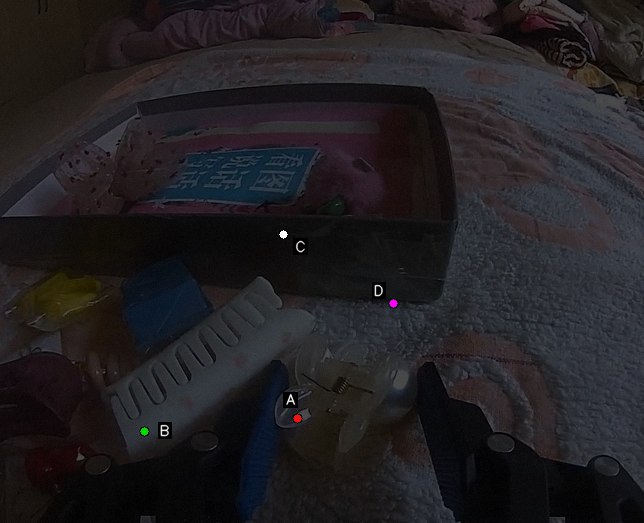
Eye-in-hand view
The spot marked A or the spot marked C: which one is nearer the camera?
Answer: The spot marked A.
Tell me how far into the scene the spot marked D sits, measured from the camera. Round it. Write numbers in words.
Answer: Fifteen centimetres.
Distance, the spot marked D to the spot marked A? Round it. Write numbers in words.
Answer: Seven centimetres.
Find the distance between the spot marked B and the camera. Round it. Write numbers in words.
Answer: Nine centimetres.
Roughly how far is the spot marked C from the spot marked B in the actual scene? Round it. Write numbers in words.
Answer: Eight centimetres.
